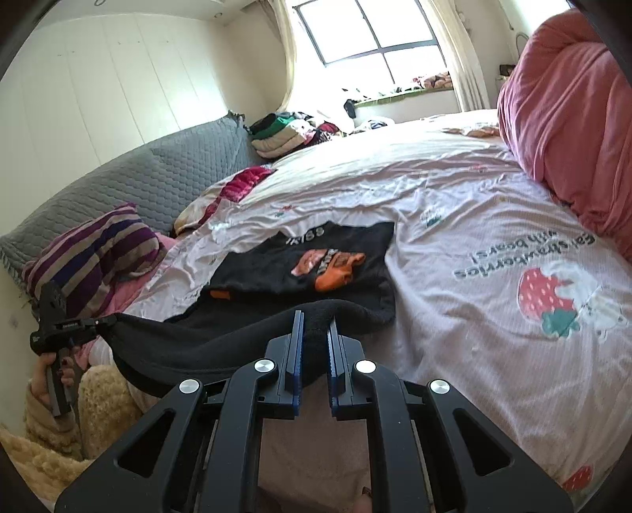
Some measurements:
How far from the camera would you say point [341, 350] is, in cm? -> About 8.9 centimeters
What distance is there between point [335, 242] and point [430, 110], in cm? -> About 277.9 centimeters
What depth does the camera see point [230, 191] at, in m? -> About 1.174 meters
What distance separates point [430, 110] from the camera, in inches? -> About 87.1 inches
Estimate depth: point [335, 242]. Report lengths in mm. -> About 469 millimeters
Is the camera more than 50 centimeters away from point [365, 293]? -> No
